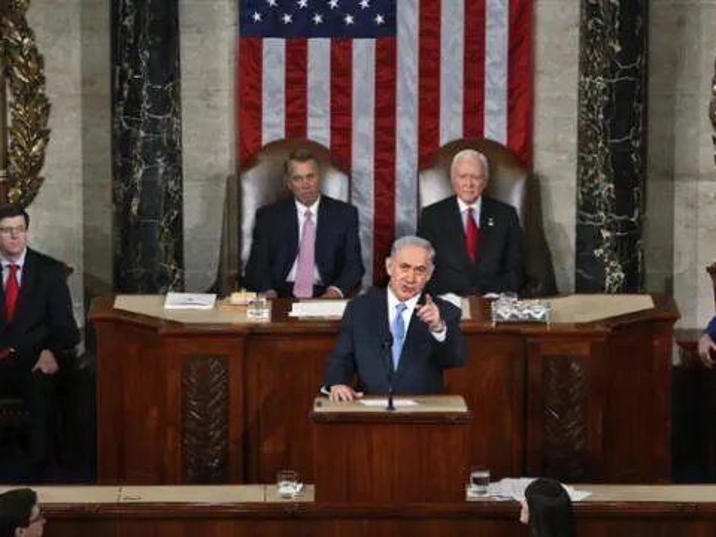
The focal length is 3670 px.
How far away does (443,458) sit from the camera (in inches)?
554

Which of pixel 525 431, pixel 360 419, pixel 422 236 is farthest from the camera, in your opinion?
pixel 422 236

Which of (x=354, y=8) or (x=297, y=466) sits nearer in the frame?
(x=297, y=466)

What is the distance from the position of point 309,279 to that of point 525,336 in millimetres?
3767

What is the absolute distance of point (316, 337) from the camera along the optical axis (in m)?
18.3

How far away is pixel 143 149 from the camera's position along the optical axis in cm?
2268

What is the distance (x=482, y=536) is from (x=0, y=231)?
6661 millimetres

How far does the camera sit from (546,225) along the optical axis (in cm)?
2396

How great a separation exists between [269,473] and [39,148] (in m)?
5.31

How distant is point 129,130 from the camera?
2261 cm

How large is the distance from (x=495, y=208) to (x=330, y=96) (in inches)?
86.5

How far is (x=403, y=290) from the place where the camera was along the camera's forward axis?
16.0m

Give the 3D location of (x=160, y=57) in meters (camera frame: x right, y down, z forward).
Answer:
(-1.22, -1.30, 22.62)

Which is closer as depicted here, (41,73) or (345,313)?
(345,313)

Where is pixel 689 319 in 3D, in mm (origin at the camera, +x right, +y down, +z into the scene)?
(2160, 335, 23842)

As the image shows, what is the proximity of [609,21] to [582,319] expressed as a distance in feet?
14.6

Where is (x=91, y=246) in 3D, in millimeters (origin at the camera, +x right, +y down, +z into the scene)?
(-1713, -139, 23594)

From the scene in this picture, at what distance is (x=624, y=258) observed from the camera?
22908mm

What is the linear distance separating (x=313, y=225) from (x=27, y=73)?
90.6 inches

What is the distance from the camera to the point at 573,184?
23.9m

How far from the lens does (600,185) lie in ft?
75.3

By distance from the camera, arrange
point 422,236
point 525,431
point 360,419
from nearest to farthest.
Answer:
point 360,419, point 525,431, point 422,236

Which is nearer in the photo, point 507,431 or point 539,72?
point 507,431
